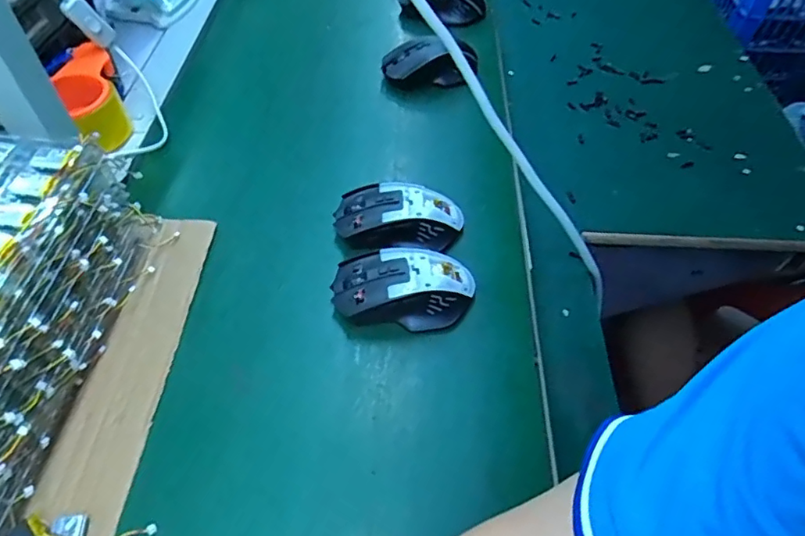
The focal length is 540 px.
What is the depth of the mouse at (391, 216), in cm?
49.3
